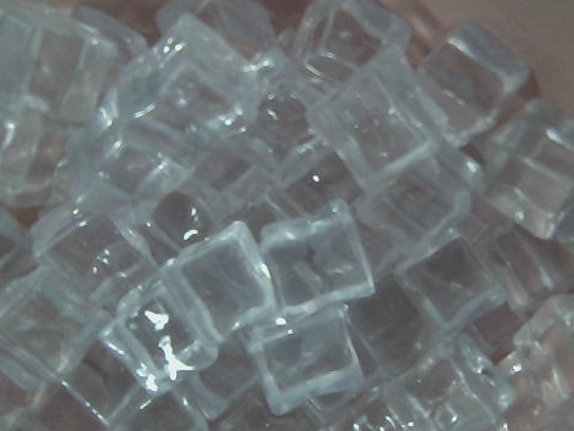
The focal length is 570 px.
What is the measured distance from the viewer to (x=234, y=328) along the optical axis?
0.143 meters

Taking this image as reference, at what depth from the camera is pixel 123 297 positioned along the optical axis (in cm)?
15.0

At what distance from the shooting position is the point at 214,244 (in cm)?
14.2

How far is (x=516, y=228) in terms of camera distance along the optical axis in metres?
0.146

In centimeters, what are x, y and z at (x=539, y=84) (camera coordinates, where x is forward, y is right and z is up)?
(13.4, 6.2, 3.2)

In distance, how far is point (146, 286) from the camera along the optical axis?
0.485 ft

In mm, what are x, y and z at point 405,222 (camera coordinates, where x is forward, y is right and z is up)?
(145, 31, -2)

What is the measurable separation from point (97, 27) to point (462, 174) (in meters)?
0.098

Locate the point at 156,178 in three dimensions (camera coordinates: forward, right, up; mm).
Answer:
(144, -32, 9)

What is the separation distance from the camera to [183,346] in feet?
0.478

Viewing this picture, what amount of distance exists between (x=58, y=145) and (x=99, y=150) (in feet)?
0.035

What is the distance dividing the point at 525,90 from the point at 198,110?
81mm

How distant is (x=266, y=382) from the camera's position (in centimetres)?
14.7

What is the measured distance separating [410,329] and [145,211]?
7.6 centimetres

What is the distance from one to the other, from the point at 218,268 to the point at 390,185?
4.8 cm

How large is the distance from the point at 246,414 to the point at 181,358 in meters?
0.024

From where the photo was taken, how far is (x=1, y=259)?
14.7 centimetres

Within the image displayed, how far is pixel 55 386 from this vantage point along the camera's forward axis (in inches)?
5.91
